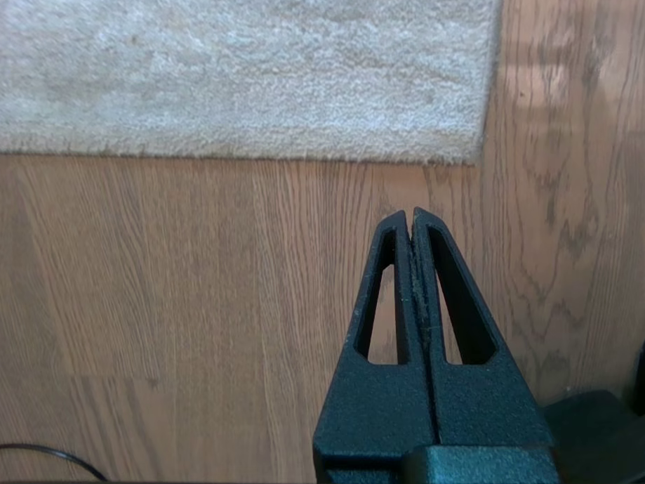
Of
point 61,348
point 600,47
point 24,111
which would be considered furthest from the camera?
point 61,348

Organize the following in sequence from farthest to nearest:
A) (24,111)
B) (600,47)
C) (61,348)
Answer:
(61,348)
(24,111)
(600,47)

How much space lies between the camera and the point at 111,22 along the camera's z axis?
457mm

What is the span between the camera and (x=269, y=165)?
19.32 inches

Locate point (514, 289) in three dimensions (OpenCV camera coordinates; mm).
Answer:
(220, 55, 500)

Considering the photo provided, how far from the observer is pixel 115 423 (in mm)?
639

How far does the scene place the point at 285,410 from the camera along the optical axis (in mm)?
594

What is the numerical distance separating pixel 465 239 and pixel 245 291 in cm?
26.1

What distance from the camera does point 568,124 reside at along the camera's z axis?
1.432ft

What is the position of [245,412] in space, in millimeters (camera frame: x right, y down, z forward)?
(-99, 225, 603)

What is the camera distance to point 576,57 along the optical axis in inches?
16.39

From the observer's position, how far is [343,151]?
46.6 cm

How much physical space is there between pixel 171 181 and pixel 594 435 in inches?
20.17

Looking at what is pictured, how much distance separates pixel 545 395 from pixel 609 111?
0.344 meters

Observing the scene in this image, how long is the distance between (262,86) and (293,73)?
34 mm

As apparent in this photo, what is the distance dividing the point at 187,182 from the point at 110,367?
27.6cm

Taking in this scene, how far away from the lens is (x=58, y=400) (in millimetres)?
643

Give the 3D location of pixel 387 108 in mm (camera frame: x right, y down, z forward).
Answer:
(65, -132, 448)

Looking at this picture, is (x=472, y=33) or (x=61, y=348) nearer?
(x=472, y=33)

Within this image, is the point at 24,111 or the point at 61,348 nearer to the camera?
the point at 24,111

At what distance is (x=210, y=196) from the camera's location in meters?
0.510

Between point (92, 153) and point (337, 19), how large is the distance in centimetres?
29.1

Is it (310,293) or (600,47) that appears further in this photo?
(310,293)
